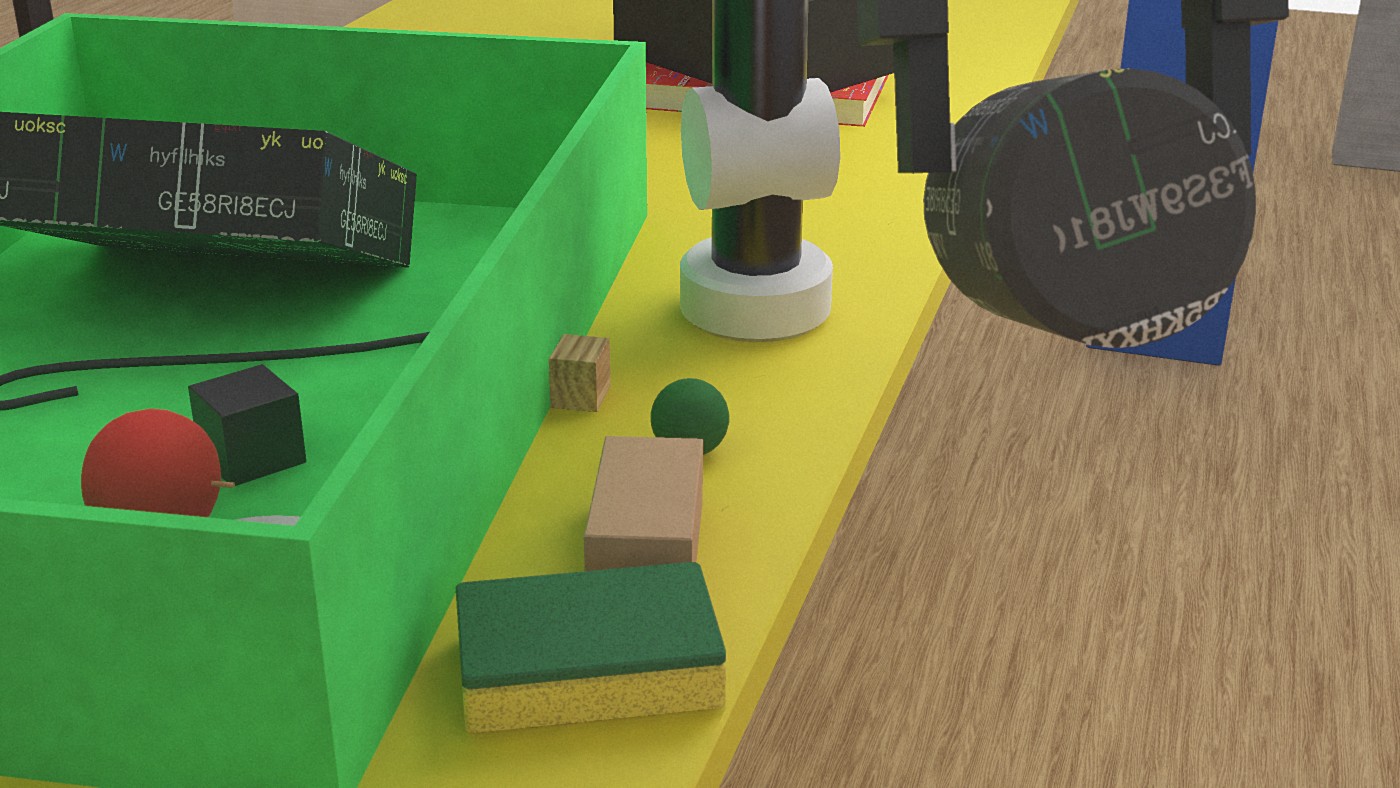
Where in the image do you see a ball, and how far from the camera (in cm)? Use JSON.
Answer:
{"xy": [691, 413], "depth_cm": 83.1}

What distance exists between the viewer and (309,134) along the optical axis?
0.902 metres

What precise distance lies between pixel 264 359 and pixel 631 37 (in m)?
0.556

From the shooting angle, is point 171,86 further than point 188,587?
Yes

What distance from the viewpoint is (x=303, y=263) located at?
41.88 inches

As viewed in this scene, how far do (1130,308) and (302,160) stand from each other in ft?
1.683

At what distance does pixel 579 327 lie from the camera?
3.148 ft

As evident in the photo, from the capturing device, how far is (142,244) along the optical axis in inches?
40.93

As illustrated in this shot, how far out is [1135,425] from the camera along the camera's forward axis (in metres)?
2.706

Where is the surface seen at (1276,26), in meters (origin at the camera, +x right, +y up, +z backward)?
(0.892, 0.569, -2.615)

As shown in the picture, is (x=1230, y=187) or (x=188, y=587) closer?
(x=1230, y=187)

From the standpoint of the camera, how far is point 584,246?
956 mm

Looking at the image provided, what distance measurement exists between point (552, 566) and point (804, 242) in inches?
12.86

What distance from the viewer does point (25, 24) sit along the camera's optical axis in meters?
3.638

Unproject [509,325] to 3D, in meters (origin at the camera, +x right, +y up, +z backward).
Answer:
(-0.091, 0.033, -0.804)

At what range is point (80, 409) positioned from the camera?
89.2 centimetres

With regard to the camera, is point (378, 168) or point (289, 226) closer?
point (289, 226)

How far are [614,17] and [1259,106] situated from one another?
160.6cm

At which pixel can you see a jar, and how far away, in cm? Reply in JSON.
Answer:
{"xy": [1095, 206], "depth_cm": 53.4}
